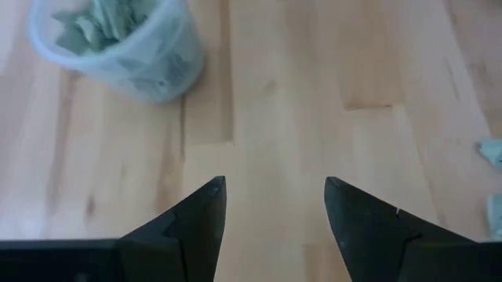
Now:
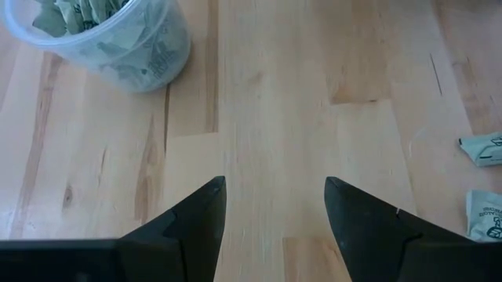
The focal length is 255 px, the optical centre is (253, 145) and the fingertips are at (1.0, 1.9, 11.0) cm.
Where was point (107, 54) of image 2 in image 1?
[126, 69]
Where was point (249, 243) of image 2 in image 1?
[267, 249]
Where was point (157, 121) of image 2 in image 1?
[174, 131]
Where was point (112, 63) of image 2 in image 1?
[132, 77]
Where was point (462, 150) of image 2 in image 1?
[480, 154]
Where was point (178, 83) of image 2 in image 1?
[193, 93]
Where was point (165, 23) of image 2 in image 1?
[180, 37]
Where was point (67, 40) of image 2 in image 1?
[90, 59]
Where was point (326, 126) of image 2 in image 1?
[341, 132]
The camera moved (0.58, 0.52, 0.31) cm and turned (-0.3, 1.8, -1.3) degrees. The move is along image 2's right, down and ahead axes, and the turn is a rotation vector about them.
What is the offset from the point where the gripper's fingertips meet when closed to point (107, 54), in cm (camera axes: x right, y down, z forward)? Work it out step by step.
In image 1: (126, 69)
Lens distortion: small, but there's too little parallax to triangulate reliably
Depth: about 15.4 cm
Right of the camera = (x - centre x) * depth / focal length = (107 - 253) * 15.4 / 255 = -8.8 cm
Down from the camera = (y - centre y) * depth / focal length = (54 - 145) * 15.4 / 255 = -5.5 cm
Offset = (right, down, depth) - fingertips = (-8.8, -5.5, 15.4) - (1.0, 1.9, 11.0) = (-9.8, -7.4, 4.4) cm
Between the fingers? no
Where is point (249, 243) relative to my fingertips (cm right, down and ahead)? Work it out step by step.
In image 1: (267, 249)
Lens distortion: small
Without the rotation = (267, 249) rotated by (0.3, -1.8, 1.3) degrees = (257, 248)
Parallax in x = 257 - 249 = 8 px, too small to triangulate
Depth: about 17.3 cm
Right of the camera = (x - centre x) * depth / focal length = (249 - 253) * 17.3 / 255 = -0.3 cm
Down from the camera = (y - centre y) * depth / focal length = (243 - 145) * 17.3 / 255 = 6.6 cm
Offset = (right, down, depth) - fingertips = (-0.3, 6.6, 17.3) - (1.0, 1.9, 11.0) = (-1.3, 4.7, 6.3) cm
Between the fingers? no
